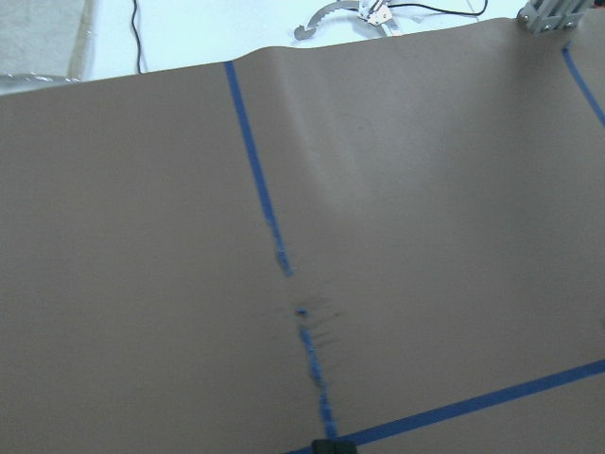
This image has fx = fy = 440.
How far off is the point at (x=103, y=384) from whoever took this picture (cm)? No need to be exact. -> The point at (x=103, y=384) sits 36 cm from the camera.
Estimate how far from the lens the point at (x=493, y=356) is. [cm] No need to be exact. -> The point at (x=493, y=356) sits 39 cm from the camera.
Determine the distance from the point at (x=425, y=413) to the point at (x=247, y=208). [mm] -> Measured in 3D, the distance from the point at (x=425, y=413) to the point at (x=247, y=208) is 243 mm.
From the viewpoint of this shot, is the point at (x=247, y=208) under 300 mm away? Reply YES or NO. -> NO
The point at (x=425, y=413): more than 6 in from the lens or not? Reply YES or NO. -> YES
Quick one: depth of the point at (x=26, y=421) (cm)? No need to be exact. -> The camera is separated from the point at (x=26, y=421) by 35 cm.
